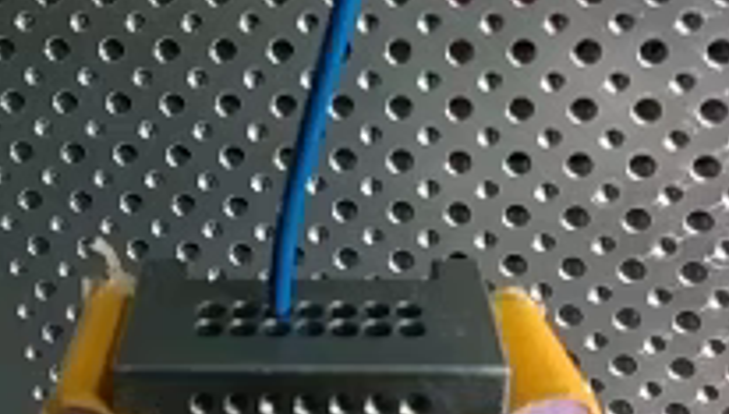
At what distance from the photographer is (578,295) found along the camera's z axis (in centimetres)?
39.0

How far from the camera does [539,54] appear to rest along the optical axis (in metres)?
0.35

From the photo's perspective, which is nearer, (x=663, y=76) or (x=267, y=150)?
(x=663, y=76)

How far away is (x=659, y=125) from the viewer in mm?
357

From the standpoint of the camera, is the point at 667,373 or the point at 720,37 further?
the point at 667,373

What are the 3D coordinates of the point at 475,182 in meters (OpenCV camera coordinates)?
(0.039, -0.009, 0.373)

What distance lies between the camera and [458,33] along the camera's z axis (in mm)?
349

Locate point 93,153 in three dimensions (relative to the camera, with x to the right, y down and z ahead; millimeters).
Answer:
(-99, -19, 384)

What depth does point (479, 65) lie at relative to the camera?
0.35m

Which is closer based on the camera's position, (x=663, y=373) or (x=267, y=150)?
(x=267, y=150)

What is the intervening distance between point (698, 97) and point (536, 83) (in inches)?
2.02

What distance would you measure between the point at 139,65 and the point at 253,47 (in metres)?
0.04

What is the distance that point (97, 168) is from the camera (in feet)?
1.27

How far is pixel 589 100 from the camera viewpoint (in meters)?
0.36

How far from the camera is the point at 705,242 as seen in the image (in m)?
0.38

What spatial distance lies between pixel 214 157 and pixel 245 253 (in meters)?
0.04

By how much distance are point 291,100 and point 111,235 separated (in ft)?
0.30
